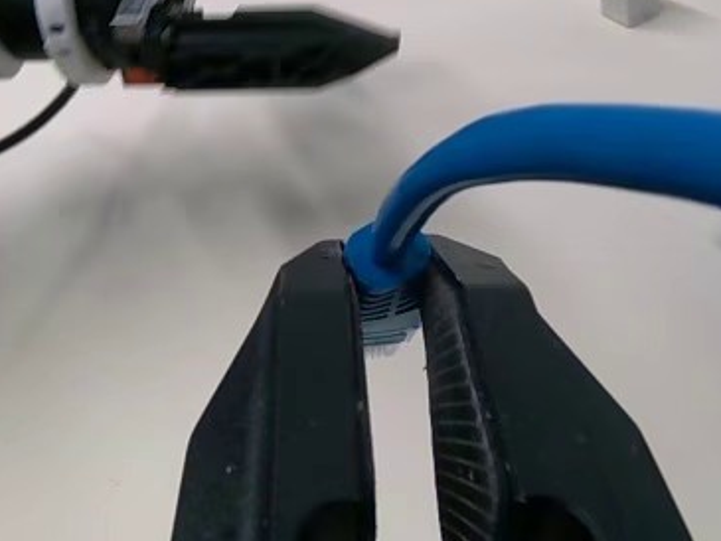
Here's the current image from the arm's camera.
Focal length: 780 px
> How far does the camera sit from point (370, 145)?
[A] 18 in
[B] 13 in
B
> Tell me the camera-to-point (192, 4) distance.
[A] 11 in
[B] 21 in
A
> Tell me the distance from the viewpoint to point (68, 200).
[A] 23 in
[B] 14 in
B
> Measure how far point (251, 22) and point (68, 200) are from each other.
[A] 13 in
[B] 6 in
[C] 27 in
B
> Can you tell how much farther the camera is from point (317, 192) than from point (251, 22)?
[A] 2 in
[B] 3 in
B
